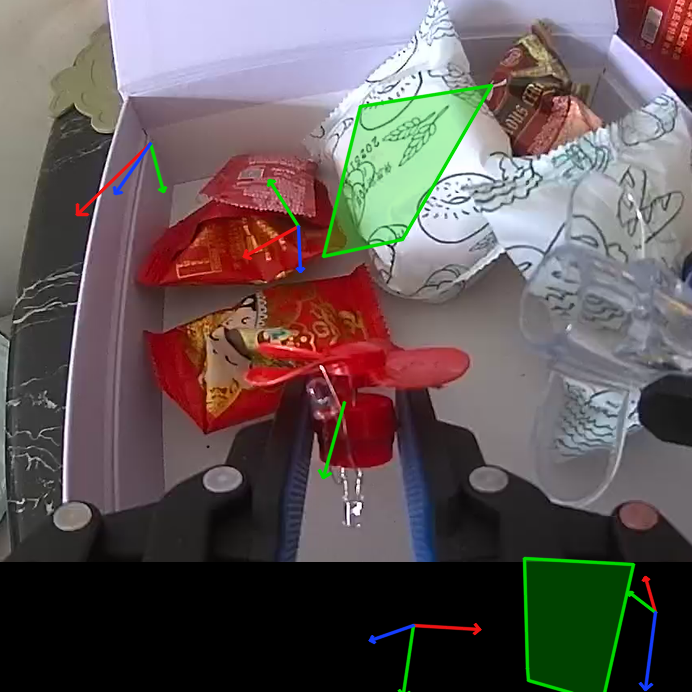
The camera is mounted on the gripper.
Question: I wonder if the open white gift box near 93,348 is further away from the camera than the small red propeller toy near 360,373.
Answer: yes

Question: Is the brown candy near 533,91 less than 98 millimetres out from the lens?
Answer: no

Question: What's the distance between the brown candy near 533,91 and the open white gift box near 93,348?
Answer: Straight line: 170 millimetres.

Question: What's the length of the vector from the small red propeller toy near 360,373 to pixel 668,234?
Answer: Roughly 88 millimetres in a straight line.

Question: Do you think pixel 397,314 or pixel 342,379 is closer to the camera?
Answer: Pixel 342,379 is closer to the camera.

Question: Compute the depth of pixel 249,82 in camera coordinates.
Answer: I'd estimate 186 millimetres.

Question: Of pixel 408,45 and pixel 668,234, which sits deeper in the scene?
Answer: Probably pixel 408,45.

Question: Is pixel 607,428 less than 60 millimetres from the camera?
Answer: no

